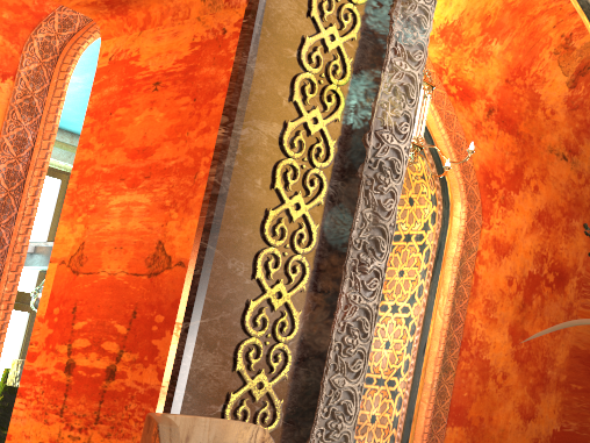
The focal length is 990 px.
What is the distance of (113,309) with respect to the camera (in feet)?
13.3

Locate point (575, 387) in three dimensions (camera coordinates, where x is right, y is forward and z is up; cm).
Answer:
(291, 1007, -175)

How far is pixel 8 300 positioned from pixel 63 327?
2.38 metres

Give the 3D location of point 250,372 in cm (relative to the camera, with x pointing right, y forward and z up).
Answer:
(-15, 382, -56)

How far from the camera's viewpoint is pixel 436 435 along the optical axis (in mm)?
8794

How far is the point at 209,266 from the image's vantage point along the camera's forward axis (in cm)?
373

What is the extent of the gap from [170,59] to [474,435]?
594 centimetres

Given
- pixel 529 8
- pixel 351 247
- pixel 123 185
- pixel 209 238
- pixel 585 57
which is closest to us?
pixel 209 238

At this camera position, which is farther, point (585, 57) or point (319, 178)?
point (585, 57)

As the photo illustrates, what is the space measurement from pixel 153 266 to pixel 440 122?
5277 mm

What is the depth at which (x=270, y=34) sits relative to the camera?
3.90 meters

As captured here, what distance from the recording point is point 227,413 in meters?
3.74

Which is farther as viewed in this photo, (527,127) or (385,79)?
(527,127)

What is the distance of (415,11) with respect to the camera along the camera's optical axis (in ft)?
13.7

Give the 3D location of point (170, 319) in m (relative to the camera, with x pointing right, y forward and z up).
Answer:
(-0.42, 3.74, -0.35)

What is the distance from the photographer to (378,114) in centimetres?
408

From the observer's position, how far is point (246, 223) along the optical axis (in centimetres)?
382

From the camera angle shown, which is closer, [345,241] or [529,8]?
[345,241]

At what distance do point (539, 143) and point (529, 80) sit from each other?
66cm

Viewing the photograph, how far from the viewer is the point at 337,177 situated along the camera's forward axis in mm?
4075

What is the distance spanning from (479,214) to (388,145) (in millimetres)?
5245

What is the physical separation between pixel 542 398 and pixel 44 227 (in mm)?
8224

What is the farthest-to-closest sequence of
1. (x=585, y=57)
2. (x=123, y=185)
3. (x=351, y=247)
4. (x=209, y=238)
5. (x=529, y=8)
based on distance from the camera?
(x=585, y=57), (x=529, y=8), (x=123, y=185), (x=351, y=247), (x=209, y=238)
